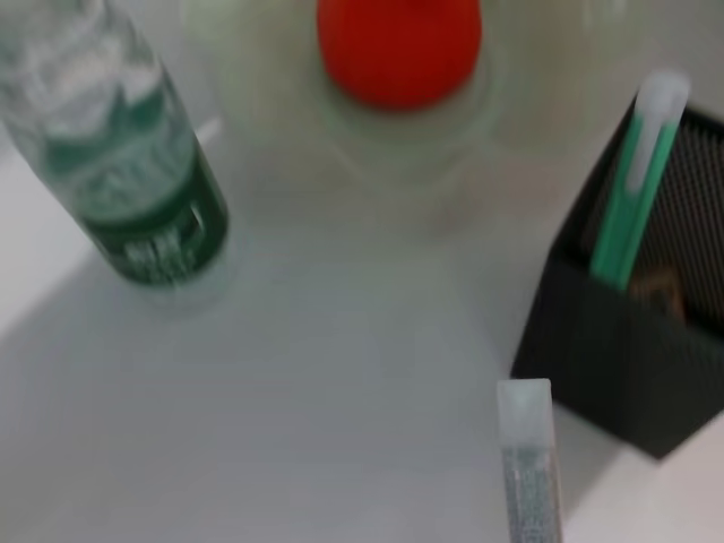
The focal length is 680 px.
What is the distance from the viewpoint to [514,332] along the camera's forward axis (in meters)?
0.319

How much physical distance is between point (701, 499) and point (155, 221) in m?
0.246

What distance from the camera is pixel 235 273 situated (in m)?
0.342

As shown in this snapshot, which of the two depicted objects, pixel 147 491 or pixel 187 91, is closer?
pixel 147 491

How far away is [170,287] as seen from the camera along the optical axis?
1.011 feet

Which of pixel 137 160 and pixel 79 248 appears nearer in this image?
pixel 137 160

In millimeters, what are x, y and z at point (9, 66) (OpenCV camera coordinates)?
(-110, -63, 211)

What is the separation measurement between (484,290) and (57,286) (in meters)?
0.213

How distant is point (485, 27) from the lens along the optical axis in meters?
0.394

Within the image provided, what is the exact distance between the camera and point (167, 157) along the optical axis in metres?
0.255

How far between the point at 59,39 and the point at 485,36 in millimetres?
251

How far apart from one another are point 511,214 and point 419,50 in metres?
0.095

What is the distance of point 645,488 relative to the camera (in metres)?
0.284

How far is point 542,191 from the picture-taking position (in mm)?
353

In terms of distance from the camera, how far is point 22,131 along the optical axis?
22.8cm

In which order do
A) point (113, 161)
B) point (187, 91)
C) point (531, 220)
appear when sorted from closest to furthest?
point (113, 161) → point (531, 220) → point (187, 91)

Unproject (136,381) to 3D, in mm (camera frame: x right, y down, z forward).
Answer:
(-108, 50, 320)

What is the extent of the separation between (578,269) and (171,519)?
0.199 m

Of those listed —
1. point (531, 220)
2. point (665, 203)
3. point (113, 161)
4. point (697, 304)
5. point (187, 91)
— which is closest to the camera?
point (113, 161)

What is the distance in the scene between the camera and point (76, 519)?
0.295 m

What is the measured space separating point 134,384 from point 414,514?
14.1 centimetres

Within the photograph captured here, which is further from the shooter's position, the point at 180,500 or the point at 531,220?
the point at 531,220

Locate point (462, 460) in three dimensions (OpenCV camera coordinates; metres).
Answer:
(0.040, 0.080, 0.294)
